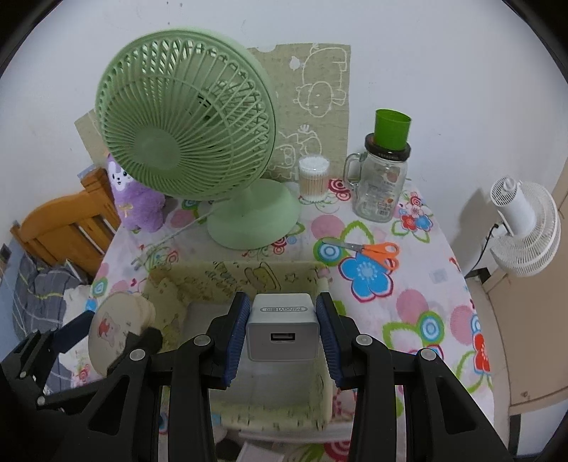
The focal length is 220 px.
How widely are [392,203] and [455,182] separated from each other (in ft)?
1.162

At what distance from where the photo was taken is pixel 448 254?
0.984 feet

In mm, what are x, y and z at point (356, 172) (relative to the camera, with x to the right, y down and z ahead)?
(129, -124, 354)

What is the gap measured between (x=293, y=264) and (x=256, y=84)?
16.7 cm

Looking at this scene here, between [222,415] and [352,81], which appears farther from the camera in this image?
[352,81]

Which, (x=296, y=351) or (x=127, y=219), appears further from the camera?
(x=127, y=219)

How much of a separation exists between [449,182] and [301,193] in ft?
1.405

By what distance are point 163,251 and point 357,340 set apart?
388 millimetres

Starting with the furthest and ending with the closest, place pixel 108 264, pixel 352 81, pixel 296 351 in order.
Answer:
1. pixel 108 264
2. pixel 352 81
3. pixel 296 351

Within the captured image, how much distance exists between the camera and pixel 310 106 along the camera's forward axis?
335 mm

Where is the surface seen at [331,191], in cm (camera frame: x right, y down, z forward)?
(9.9, -10.4, 42.3)

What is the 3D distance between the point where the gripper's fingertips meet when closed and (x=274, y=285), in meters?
0.107

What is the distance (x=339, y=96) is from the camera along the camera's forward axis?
31.7 centimetres

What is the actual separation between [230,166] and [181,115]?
69mm

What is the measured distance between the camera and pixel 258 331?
96mm

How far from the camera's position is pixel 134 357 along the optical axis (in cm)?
5.9

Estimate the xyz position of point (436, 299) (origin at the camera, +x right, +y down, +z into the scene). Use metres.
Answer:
(0.226, 0.082, 0.257)

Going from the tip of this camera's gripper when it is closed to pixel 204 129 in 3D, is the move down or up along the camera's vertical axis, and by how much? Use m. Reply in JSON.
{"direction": "up", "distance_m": 0.129}

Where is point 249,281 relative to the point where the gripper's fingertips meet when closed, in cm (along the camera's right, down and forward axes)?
(-3.8, 0.5, 10.7)

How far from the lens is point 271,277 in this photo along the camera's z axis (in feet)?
0.744

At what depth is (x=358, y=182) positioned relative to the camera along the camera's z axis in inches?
13.09

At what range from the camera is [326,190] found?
0.394 m

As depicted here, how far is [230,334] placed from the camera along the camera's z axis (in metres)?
0.080

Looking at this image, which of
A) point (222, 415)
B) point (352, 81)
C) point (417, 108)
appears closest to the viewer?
point (222, 415)

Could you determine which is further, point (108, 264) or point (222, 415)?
point (108, 264)

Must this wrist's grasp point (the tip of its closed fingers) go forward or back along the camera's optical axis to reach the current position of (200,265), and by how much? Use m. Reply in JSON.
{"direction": "forward", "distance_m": 0.092}

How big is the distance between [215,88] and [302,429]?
26.2 centimetres
